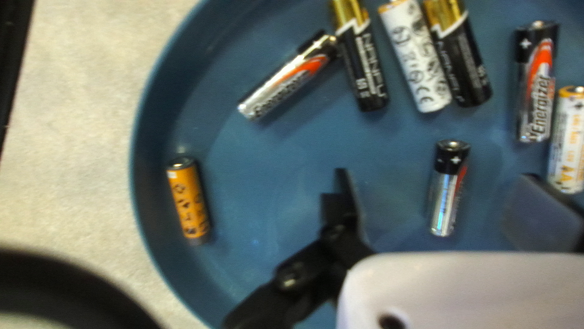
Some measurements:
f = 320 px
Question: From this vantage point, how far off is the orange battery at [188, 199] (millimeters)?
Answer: 165 mm

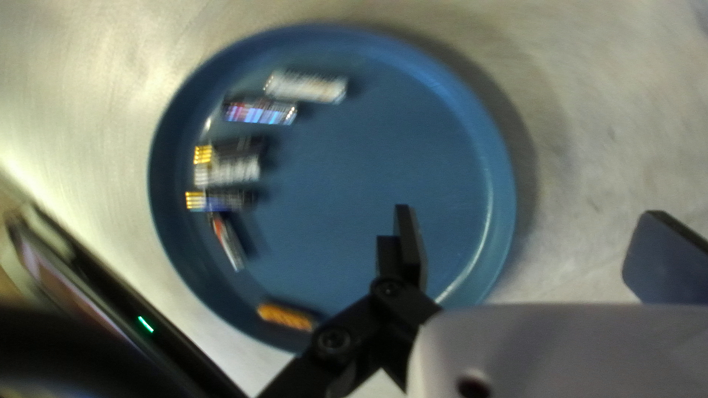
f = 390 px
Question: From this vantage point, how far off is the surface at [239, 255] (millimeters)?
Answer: 296 mm

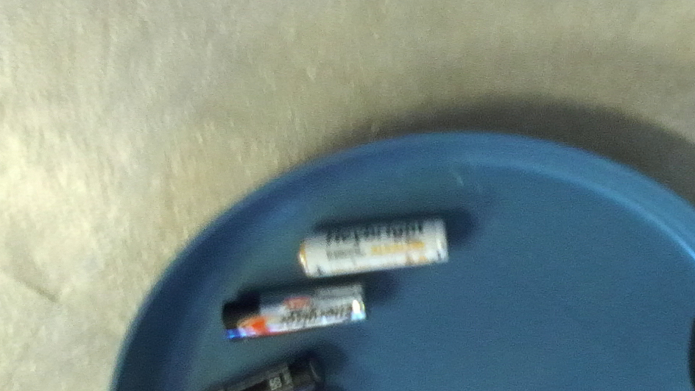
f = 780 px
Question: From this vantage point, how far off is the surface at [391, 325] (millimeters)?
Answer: 278 mm

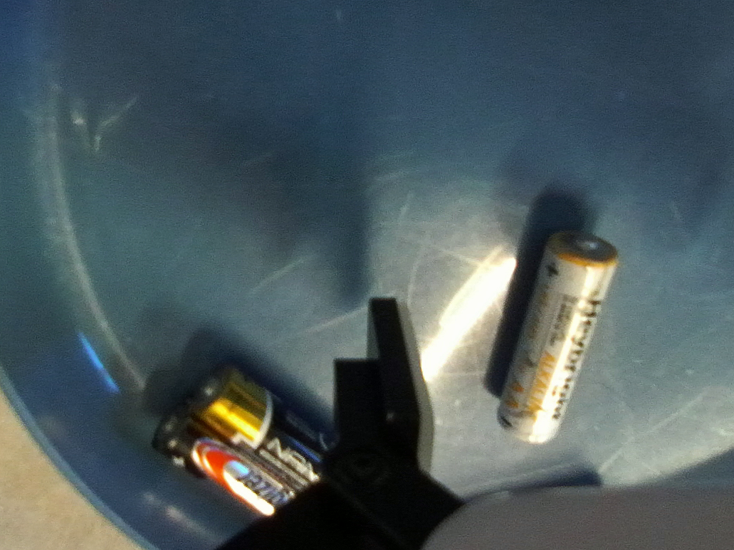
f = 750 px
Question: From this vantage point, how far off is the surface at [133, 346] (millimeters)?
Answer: 164 mm

